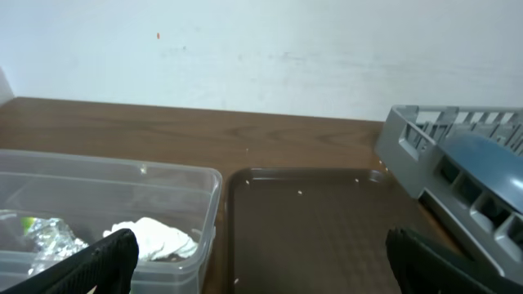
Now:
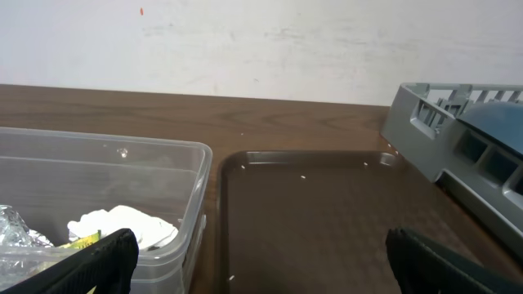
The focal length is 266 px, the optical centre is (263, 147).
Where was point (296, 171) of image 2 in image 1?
[294, 186]
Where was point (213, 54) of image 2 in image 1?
[222, 73]
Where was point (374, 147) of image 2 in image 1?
[366, 163]
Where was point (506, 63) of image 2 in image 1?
[494, 84]
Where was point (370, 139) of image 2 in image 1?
[363, 155]
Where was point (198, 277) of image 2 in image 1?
[209, 279]
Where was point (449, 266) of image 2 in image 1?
on the gripper
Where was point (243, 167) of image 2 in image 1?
[247, 182]
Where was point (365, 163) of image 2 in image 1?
[356, 180]
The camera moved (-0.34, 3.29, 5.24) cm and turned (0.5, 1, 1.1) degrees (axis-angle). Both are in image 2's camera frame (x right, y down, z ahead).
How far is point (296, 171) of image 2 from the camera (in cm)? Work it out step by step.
Same point in image 1: (294, 186)
Lens distortion: small
Without the rotation = (294, 186) rotated by (-0.5, -1, -1.1) degrees = (290, 188)
Parallax in y = 188 - 171 = 17 px
Pixels from centre = 188 - 147 = 41 px
Depth = (focal length · move down - pixels from centre · move ahead) / parallax = (266 · 3.29 - 41 · 5.24) / 17 = (875.14 - 214.84) / 17 = 660.3 / 17 = 38.8 cm
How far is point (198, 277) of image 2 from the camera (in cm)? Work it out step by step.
Same point in image 1: (209, 279)
Lens distortion: small
Without the rotation = (209, 279) rotated by (-0.5, -1, -1.1) degrees = (206, 283)
Parallax in x = 206 - 198 = 8 px, too small to triangulate
Depth by eye ≈ 23.7 cm
